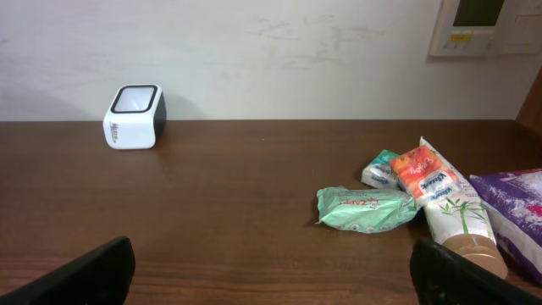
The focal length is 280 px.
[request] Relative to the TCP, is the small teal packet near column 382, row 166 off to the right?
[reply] Yep
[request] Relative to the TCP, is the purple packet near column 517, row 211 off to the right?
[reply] Yep
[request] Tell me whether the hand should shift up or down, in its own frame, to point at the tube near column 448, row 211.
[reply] Down
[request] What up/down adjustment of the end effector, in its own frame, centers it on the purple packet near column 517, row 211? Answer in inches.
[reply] Down by 4.1 inches
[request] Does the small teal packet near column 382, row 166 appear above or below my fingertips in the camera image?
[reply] Above
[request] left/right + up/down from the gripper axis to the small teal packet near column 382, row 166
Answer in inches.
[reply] Right by 6.5 inches, down by 4.6 inches
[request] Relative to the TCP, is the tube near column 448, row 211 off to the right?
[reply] Yep
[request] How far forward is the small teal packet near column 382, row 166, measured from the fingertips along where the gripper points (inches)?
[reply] Approx. 11.3 inches
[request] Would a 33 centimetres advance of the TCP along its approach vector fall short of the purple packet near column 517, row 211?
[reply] Nope
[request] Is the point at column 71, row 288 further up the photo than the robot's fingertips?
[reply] Nope
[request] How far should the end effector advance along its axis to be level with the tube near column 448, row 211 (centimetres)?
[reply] Approx. 17.5 centimetres
